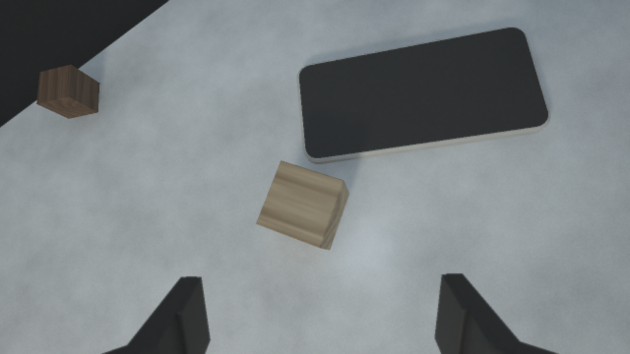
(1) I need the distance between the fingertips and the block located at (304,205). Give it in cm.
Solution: 8.3 centimeters
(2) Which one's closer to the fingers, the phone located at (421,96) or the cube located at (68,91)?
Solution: the phone
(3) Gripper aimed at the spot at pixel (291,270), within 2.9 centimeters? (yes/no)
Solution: no
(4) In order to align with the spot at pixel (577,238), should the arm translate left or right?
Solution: right
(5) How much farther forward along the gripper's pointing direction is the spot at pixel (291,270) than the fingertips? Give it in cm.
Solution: 9.8 centimeters
